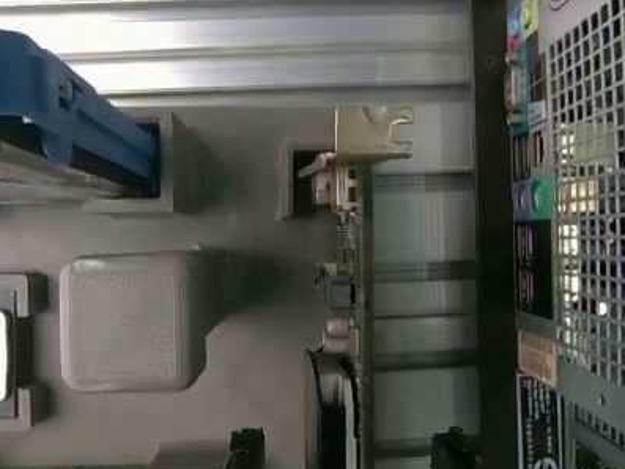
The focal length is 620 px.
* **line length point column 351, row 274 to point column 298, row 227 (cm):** 7.3
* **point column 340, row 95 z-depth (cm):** 27.8
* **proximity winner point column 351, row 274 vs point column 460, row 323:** point column 351, row 274
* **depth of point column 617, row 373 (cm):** 17.7
